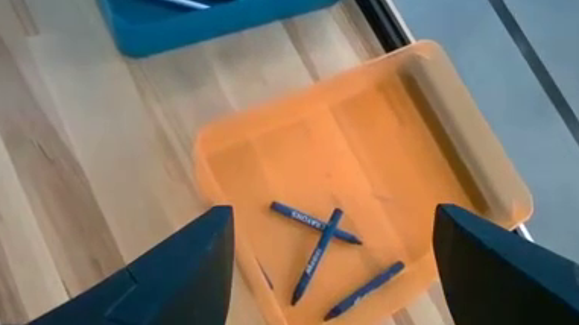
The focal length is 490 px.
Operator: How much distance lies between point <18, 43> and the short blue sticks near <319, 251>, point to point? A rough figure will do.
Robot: 12 inches.
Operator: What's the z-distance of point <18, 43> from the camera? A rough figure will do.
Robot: 16 inches.
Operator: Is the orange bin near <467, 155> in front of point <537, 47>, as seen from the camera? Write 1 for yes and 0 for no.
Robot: 1
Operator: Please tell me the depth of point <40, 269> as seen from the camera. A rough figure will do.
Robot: 14 inches.
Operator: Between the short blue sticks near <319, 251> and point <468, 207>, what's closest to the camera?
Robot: The short blue sticks near <319, 251>.
